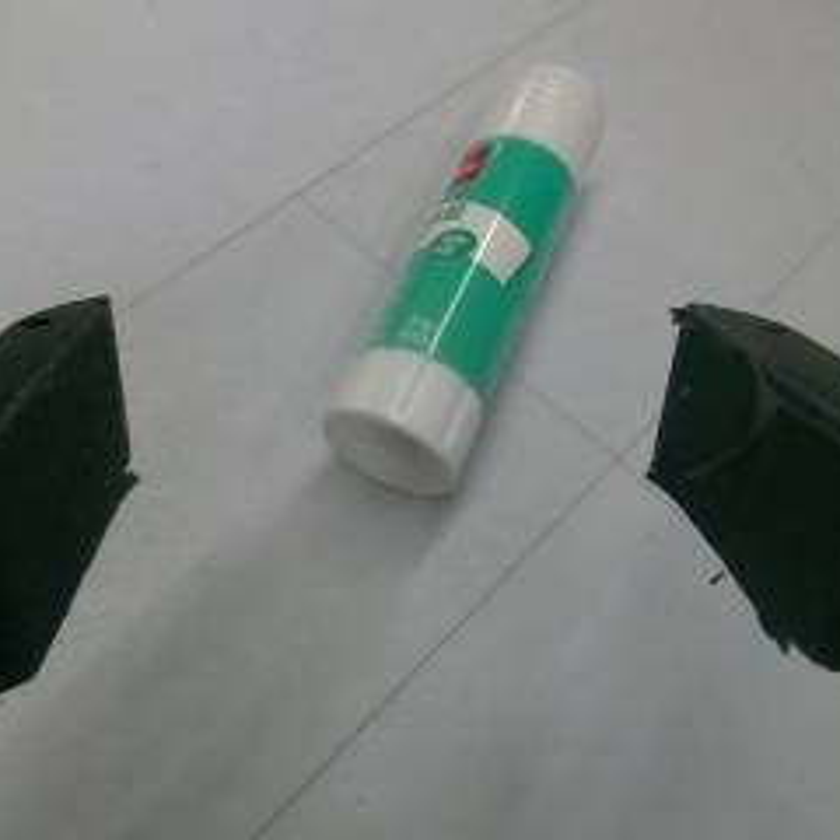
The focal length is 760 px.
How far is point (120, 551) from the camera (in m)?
0.134
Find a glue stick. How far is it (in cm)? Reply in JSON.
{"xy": [400, 421], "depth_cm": 12.2}
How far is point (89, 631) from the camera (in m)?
0.126
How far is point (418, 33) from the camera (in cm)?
20.6
